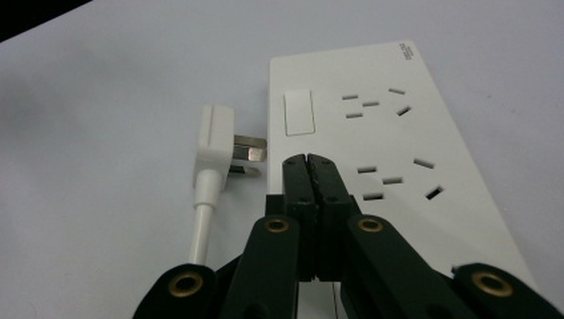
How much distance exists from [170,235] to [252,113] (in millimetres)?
86

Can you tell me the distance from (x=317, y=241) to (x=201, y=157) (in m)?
0.071

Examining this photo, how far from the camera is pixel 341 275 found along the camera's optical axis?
7.4cm

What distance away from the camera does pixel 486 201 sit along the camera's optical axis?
0.105 meters

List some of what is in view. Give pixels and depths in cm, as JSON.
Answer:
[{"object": "white power strip", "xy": [371, 165], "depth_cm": 12.1}]

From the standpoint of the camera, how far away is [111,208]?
157 mm

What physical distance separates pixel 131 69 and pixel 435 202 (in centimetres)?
23.4

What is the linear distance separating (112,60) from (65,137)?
8.4 centimetres

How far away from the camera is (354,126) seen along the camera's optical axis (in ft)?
0.439

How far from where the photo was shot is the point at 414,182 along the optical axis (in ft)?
0.373

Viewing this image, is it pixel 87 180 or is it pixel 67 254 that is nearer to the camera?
pixel 67 254

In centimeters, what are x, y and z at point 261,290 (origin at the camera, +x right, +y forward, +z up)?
(-0.4, 5.1, -2.3)

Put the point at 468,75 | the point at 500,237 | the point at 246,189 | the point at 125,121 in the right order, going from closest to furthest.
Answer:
the point at 500,237 < the point at 246,189 < the point at 468,75 < the point at 125,121

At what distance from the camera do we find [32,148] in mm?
193

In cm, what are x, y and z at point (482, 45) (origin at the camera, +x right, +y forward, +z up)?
(13.2, 18.9, 7.5)

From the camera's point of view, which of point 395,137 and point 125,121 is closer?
point 395,137

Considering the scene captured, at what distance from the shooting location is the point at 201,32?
24.8 centimetres

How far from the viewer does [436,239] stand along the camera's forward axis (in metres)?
0.100
